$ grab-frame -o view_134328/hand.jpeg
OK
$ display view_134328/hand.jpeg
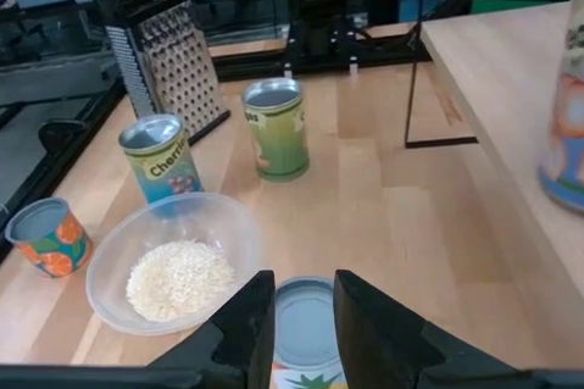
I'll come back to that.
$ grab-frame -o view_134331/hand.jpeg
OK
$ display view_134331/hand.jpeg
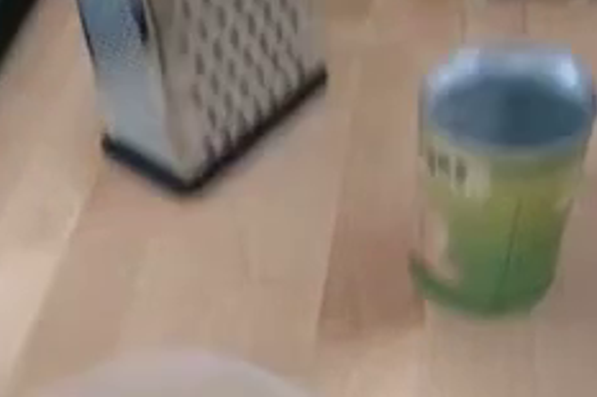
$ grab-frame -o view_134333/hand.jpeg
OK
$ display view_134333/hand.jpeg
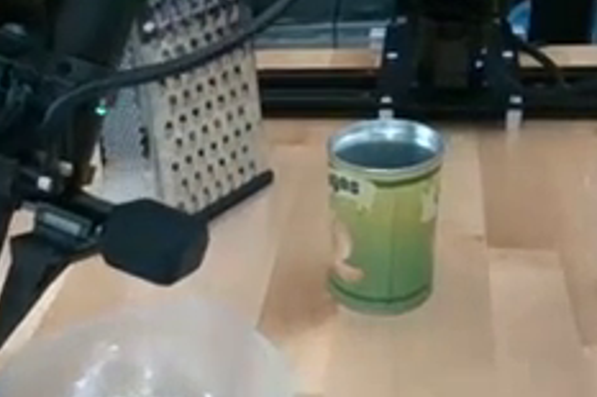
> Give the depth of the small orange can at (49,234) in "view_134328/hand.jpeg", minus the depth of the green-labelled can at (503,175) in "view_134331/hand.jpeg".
79 mm
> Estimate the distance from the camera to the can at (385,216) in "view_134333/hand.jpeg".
roughly 472 mm
